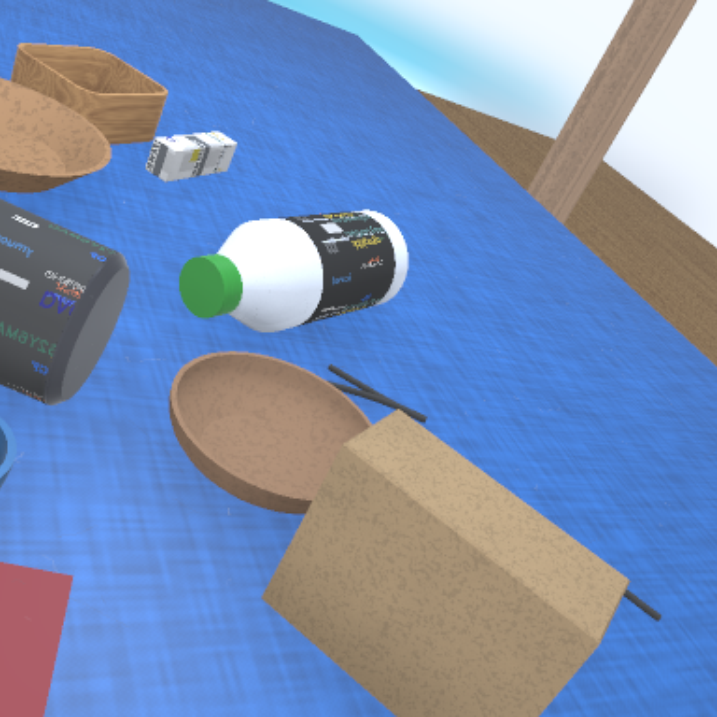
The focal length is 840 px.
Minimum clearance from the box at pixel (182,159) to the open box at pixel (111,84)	32 millimetres
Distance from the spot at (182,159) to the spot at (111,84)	114 millimetres
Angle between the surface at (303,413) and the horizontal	41 deg
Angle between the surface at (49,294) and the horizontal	46 deg
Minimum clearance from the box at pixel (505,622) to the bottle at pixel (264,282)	129 millimetres
